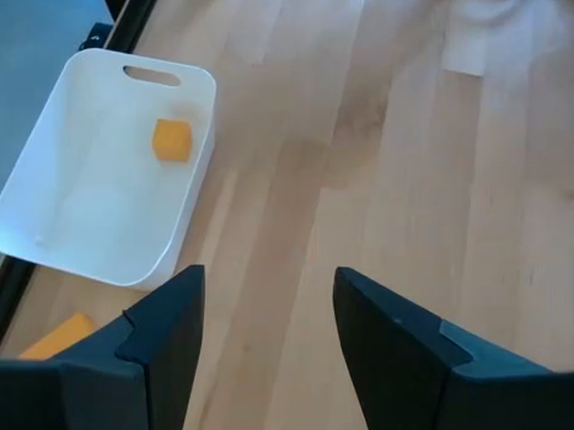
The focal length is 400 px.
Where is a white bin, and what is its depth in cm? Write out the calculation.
Pixel: (90, 218)
Endpoints: (72, 271), (142, 56)
Size in the image = sqrt((142 - 72)**2 + (271 - 56)**2) = 226 px
Real size ~ 21.2 cm
Depth = focal length * real size / size in the image = 400 * 21.2 / 226 = 37.5 cm
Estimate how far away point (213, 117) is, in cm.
35.9
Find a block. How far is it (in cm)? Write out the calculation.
Pixel: (172, 139)
Endpoints: (172, 121), (172, 160)
Size in the image = 160 - 121 = 39 px
Real size ~ 3.8 cm
Depth = focal length * real size / size in the image = 400 * 3.8 / 39 = 39.0 cm
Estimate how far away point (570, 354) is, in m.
0.331
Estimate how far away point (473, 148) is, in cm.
40.2
